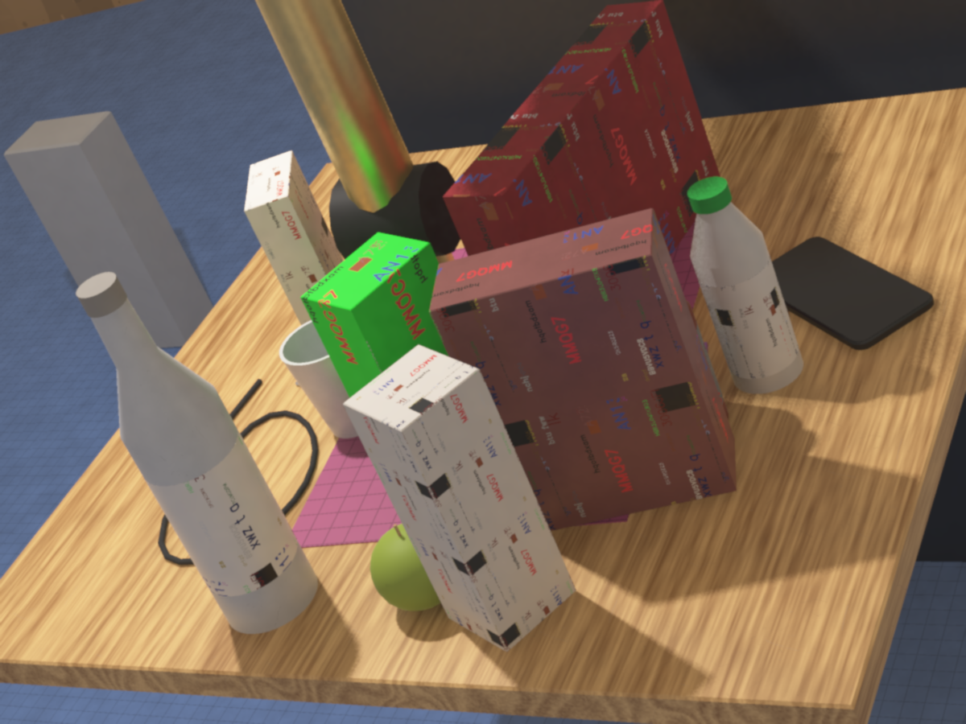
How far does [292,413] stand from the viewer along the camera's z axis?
160.2cm

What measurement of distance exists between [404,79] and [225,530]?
831 mm

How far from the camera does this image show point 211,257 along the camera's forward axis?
3.549m

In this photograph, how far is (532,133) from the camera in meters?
1.453

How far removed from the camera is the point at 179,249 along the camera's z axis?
326.8 centimetres

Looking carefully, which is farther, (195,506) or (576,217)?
(576,217)

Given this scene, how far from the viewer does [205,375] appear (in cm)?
172.4

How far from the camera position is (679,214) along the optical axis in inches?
63.35

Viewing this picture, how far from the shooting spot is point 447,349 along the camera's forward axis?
4.133 ft

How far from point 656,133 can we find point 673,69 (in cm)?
6.4

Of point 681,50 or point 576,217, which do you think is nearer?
point 576,217

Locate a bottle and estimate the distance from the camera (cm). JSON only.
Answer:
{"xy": [741, 292], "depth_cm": 134.3}

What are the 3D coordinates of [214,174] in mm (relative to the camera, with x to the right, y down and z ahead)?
(-570, -398, 3863)

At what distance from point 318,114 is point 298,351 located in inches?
7.99

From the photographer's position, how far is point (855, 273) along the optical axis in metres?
1.467

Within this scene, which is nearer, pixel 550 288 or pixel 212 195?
pixel 550 288

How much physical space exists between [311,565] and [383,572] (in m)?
0.121

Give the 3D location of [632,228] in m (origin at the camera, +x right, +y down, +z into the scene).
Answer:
(0.101, -0.091, 1.236)
